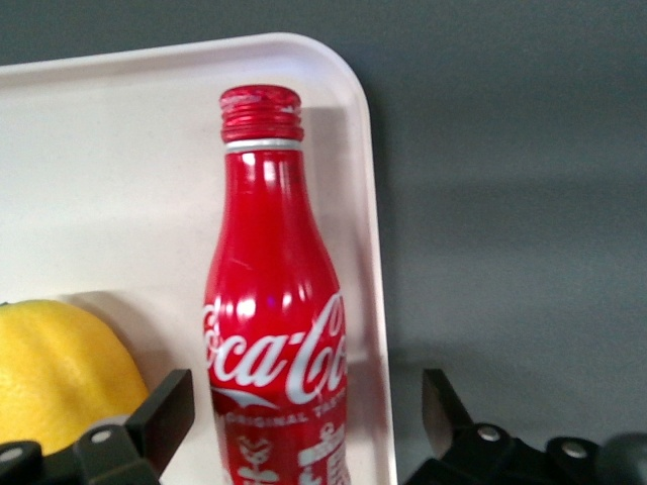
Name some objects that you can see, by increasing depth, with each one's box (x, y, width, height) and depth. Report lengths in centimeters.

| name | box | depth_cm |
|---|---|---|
| red Coca-Cola bottle | [203, 85, 147, 400] | 12.1 |
| yellow lemon | [0, 300, 148, 155] | 14.0 |
| white tray | [0, 33, 396, 452] | 17.0 |

